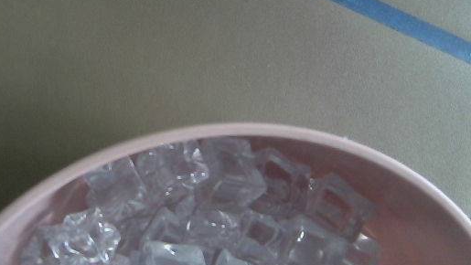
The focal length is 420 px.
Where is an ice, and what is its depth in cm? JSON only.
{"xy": [337, 207], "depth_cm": 17.3}
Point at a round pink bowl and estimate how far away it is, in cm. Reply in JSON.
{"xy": [422, 232], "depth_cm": 15.3}
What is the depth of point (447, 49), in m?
0.23
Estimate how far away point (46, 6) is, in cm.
20.5
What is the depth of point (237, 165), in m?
0.16
